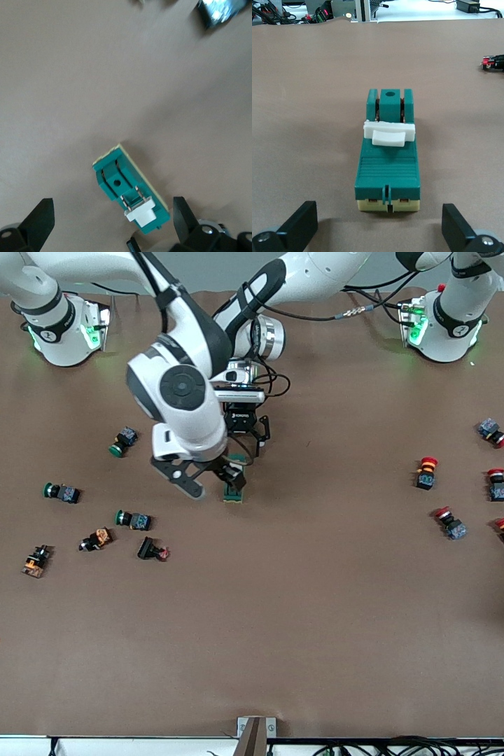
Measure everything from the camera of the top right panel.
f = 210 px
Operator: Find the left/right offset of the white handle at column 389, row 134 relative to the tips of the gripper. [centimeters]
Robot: 0.7 centimeters right.
